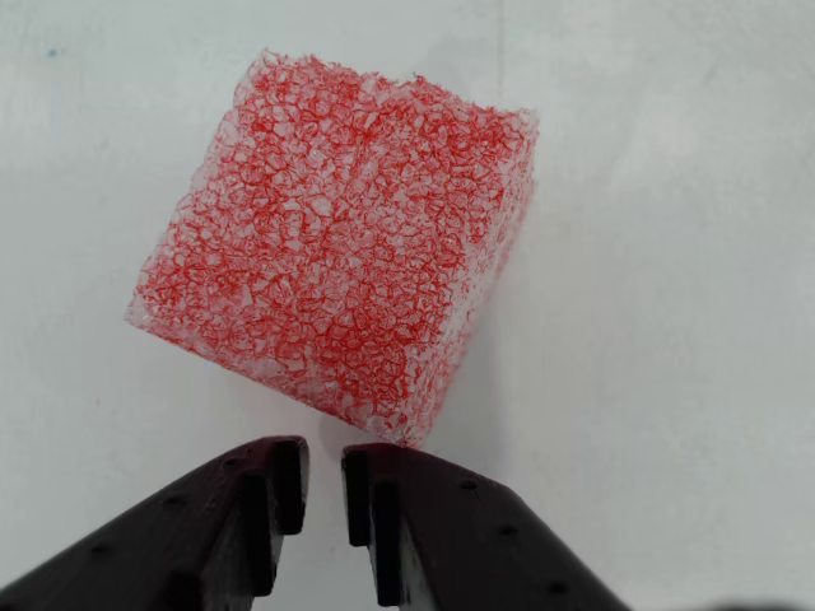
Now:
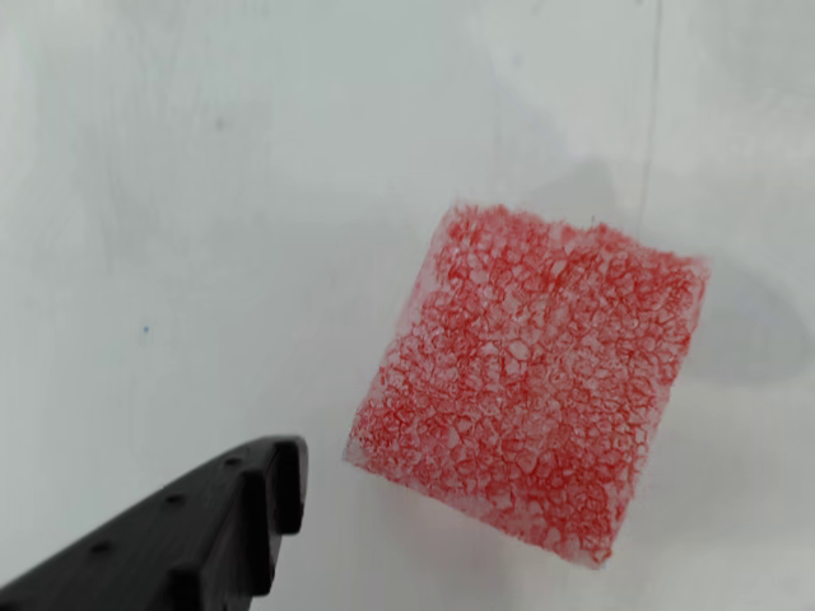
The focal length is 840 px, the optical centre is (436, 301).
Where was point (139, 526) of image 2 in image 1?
on the gripper
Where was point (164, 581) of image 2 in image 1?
on the gripper
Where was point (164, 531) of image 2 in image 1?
on the gripper
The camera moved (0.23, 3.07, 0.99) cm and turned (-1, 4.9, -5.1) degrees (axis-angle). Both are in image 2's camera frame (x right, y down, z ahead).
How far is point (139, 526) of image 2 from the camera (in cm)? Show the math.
Match in image 1: it moves with the camera, so can't triangulate
Depth ≈ 9.2 cm
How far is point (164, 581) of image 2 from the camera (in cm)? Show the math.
Match in image 1: it moves with the camera, so can't triangulate
Depth ≈ 8.2 cm
